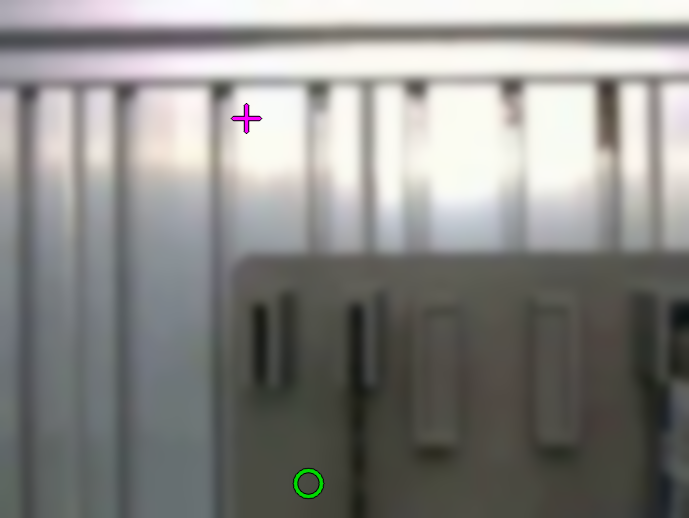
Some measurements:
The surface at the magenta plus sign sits 352 mm from the camera.
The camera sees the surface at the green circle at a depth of 341 mm.
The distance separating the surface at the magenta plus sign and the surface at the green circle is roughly 151 mm.
